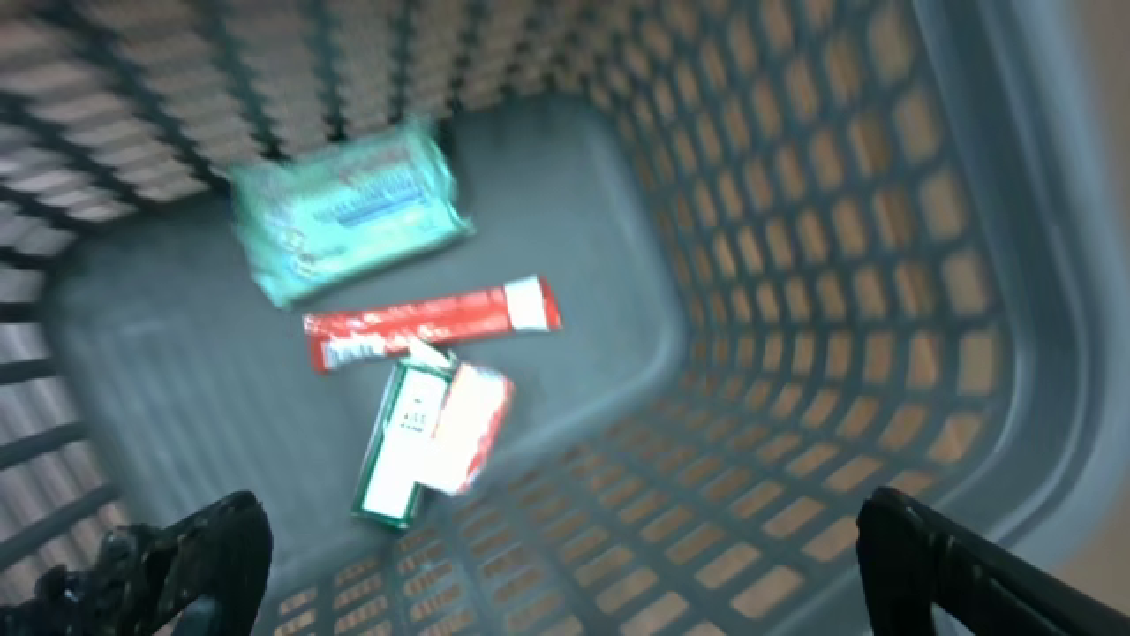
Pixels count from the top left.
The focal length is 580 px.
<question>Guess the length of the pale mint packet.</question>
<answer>approx. 0.120 m</answer>
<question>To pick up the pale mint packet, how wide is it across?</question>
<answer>approx. 0.069 m</answer>
